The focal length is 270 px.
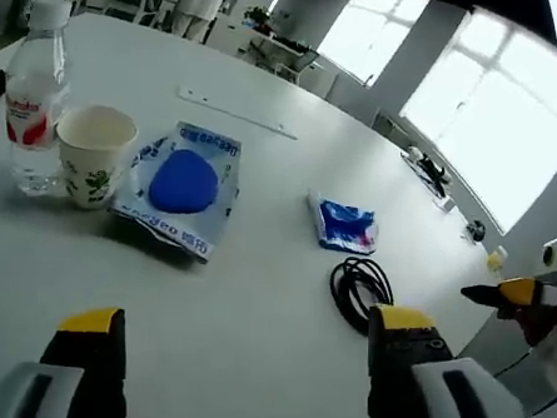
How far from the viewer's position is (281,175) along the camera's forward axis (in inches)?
17.62

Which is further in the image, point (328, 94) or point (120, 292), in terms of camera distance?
point (328, 94)

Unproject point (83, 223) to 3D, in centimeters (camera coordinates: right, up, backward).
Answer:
(-17.8, -1.6, -19.3)

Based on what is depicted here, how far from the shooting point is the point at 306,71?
10.777 feet

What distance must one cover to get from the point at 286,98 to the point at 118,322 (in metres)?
0.883

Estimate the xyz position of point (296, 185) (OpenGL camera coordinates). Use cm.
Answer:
(3.0, 4.0, -45.2)

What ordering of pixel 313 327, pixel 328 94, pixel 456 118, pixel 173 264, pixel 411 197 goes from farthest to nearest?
pixel 456 118 > pixel 328 94 > pixel 411 197 > pixel 313 327 > pixel 173 264

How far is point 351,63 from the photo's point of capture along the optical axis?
135.51 inches

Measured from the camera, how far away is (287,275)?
29.8cm

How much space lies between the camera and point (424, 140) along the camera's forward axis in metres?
2.369

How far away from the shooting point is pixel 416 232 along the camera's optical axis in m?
0.660

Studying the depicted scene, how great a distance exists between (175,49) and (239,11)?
527.9 centimetres

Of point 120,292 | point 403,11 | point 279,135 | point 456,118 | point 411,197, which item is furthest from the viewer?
point 403,11

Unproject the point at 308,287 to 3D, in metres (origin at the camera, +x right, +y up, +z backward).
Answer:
(0.037, -0.093, -0.304)

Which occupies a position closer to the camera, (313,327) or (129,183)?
(129,183)

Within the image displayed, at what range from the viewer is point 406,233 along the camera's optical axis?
603 millimetres

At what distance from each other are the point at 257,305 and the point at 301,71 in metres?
3.160

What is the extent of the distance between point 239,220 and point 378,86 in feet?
10.920

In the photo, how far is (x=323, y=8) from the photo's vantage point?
4.071 meters

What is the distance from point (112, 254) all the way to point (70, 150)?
9.7 cm

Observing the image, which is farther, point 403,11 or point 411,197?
point 403,11

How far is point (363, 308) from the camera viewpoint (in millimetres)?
311

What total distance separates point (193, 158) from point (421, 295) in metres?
0.474
